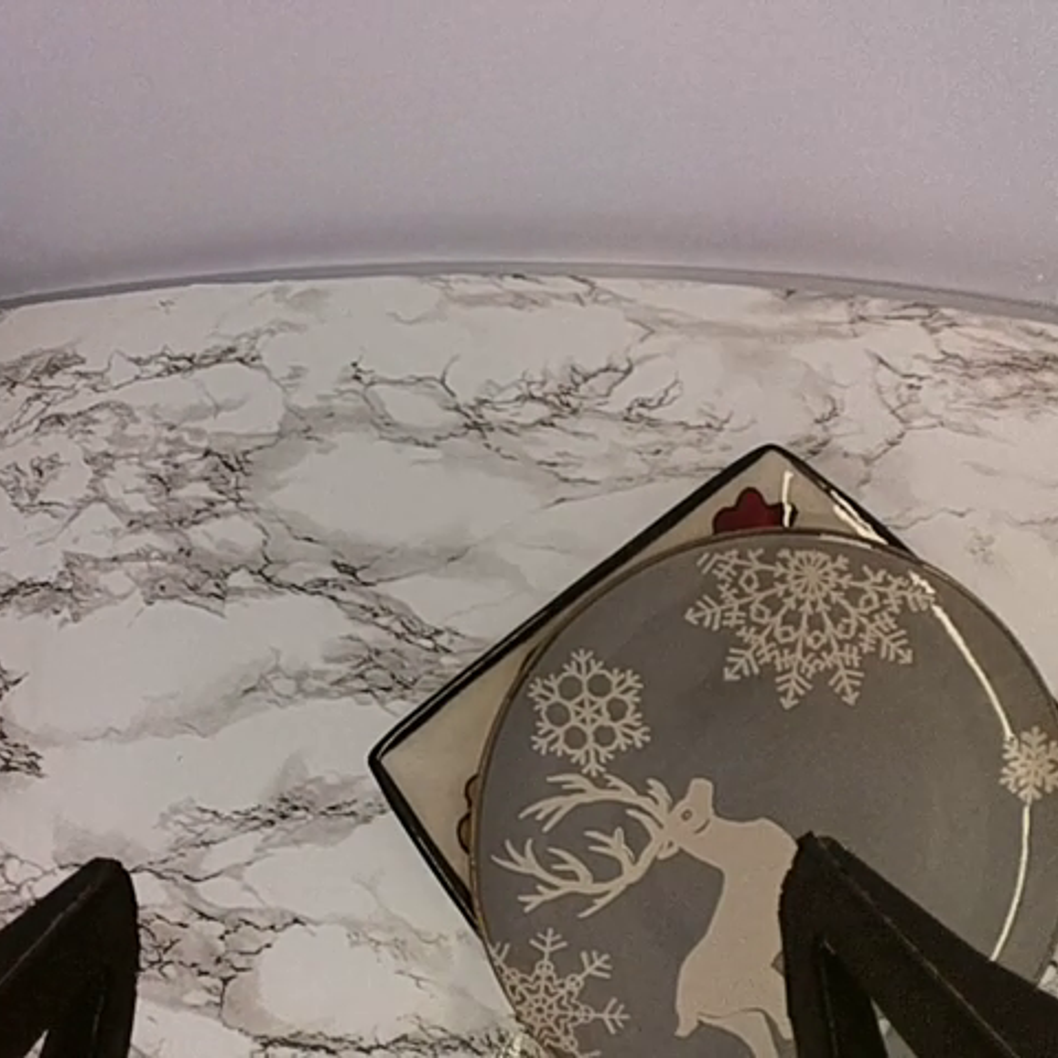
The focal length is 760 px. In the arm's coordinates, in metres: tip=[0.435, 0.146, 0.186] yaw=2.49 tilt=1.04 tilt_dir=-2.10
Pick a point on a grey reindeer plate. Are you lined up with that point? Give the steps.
Grey reindeer plate: at (799, 796)
Where the gripper would land if it went straight down: (547, 934)
Offset right in the picture ≈ 0.088 m
Offset up in the picture ≈ 0.037 m
Picture right, in the arm's axes = (cos(yaw), sin(yaw)) = (cos(2.49), sin(2.49)) = (-0.795, 0.606)
Picture up, in the arm's axes = (-sin(yaw), cos(yaw)) = (-0.606, -0.795)
Move = offset right × picture right + offset up × picture up = 0.088 × (-0.795, 0.606) + 0.037 × (-0.606, -0.795) = (-0.092, 0.024) m
Goal = tip + move = (0.435, 0.146) + (-0.092, 0.024) = (0.343, 0.170) m
Distance to move = √((-0.092)² + 0.024²) = 0.095 m
Lined up (within 0.02 m)? 0.095 ≥ 0.02, so no
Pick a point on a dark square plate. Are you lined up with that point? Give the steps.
Dark square plate: at (433, 772)
Where the gripper would land if it went straight down: (547, 934)
Offset right in the picture ≈ -0.040 m
Offset up in the picture ≈ 0.060 m
Picture right, in the arm's axes = (cos(yaw), sin(yaw)) = (cos(2.49), sin(2.49)) = (-0.795, 0.606)
Picture up, in the arm's axes = (-sin(yaw), cos(yaw)) = (-0.606, -0.795)
Move = offset right × picture right + offset up × picture up = -0.040 × (-0.795, 0.606) + 0.060 × (-0.606, -0.795) = (-0.005, -0.072) m
Goal = tip + move = (0.435, 0.146) + (-0.005, -0.072) = (0.430, 0.074) m
Distance to move = √((-0.005)² + (-0.072)²) = 0.072 m
Lined up (within 0.02 m)? 0.072 ≥ 0.02, so no
